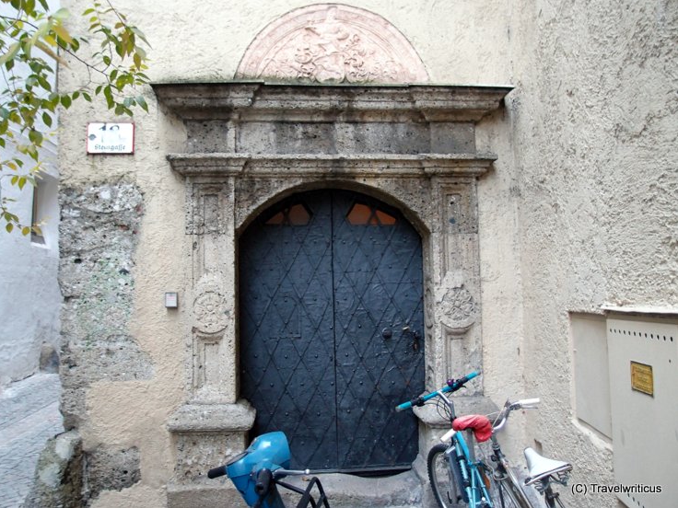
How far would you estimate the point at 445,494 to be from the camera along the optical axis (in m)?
3.29

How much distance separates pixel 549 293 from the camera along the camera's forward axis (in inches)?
124

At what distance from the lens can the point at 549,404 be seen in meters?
3.17

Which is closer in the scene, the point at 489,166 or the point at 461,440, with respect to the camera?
the point at 461,440

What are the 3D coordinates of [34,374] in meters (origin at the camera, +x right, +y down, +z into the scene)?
(-4.52, 1.78, 7.51)

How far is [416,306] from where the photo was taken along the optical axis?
374 centimetres

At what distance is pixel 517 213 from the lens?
3.62 meters

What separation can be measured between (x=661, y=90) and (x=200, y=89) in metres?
2.63

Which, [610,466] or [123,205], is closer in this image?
[610,466]

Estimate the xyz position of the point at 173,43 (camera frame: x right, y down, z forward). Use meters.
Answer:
(-1.16, -1.48, 3.56)

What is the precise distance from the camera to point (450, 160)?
350 cm

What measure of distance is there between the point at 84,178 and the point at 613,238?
325 centimetres

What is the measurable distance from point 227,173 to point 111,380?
62.4 inches

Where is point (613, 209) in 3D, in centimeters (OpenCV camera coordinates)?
(131, -21, 243)

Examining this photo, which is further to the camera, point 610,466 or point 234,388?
point 234,388

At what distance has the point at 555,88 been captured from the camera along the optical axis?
2994mm

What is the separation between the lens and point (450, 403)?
9.52 ft

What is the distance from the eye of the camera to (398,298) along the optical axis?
3730mm

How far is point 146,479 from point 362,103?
293 cm

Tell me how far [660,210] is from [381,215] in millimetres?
1992

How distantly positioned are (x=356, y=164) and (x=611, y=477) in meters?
2.33
